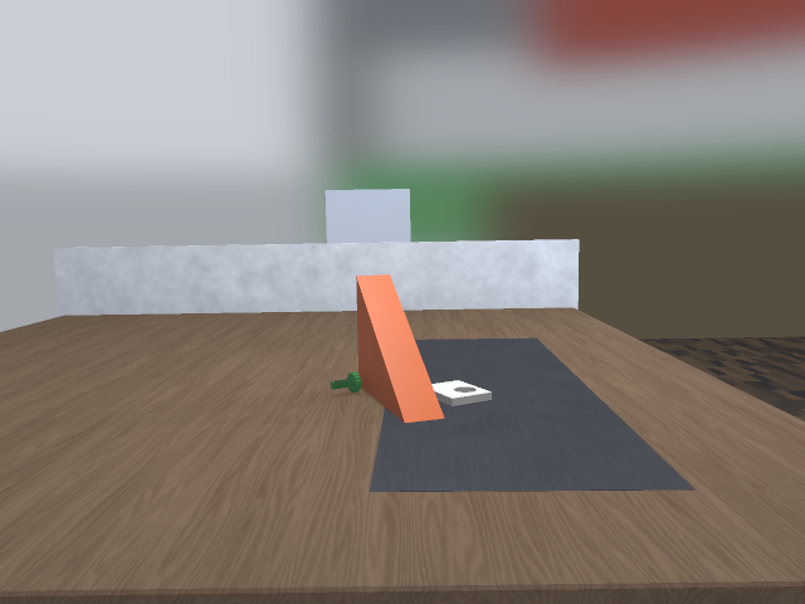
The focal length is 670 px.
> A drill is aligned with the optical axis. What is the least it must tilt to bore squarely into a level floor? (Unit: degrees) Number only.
84
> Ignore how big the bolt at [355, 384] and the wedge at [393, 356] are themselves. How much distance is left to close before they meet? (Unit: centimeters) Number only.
0.8
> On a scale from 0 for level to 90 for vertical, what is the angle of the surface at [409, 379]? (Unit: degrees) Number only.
38
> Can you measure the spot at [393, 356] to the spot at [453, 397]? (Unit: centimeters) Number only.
7.9
